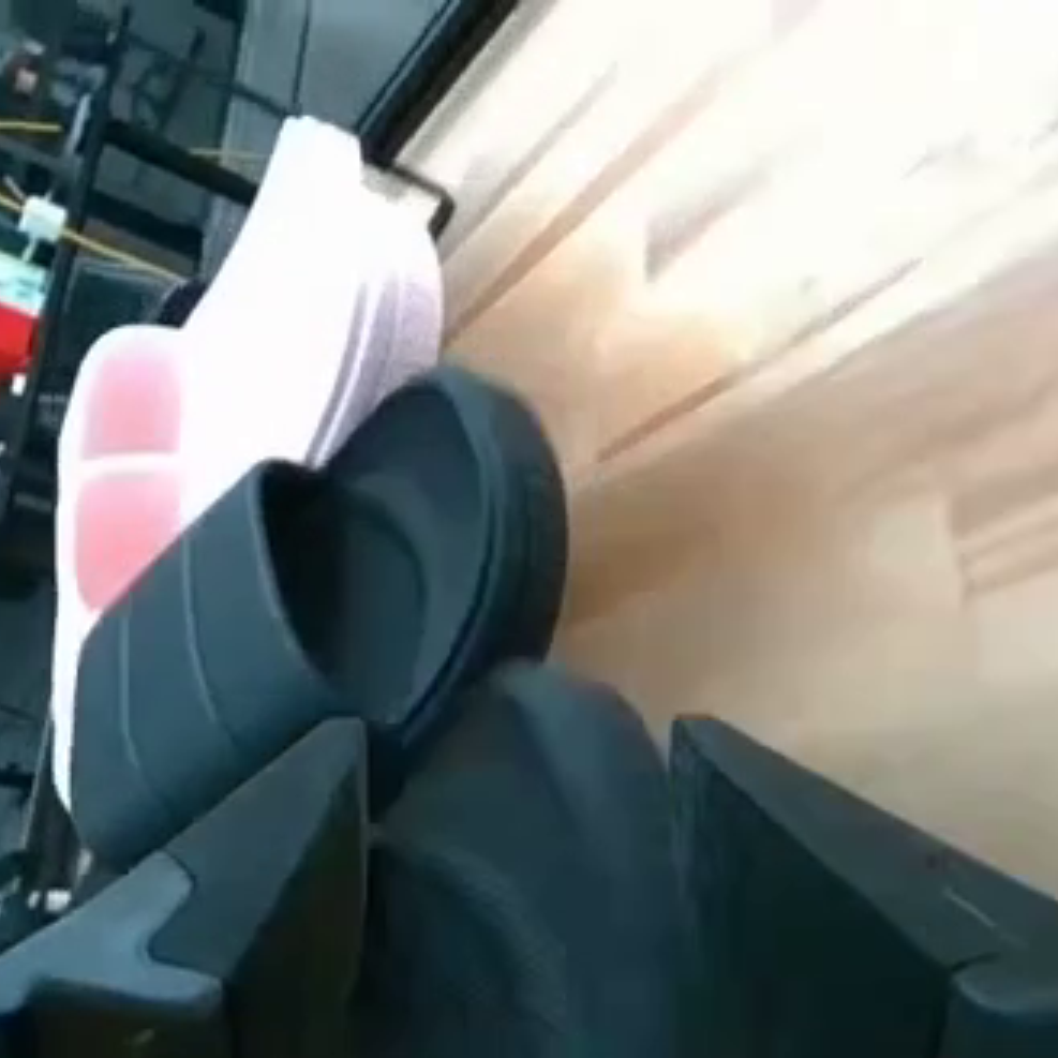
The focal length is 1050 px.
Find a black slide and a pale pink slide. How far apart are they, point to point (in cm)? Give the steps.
Black slide: at (358, 580), depth ≈ 23.6 cm
Pale pink slide: at (229, 390), depth ≈ 35.2 cm
Offset in the image plane ≈ 8.2 cm
Depth offset = 35.2 − 23.6 = 11.6 cm
Straight-line distance = √(offset in the image plane² + depth offset²) = √(8.2² + 11.6²) = 14.2 cm
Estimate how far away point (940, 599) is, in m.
0.189
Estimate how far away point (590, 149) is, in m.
0.339
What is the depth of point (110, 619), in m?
0.252
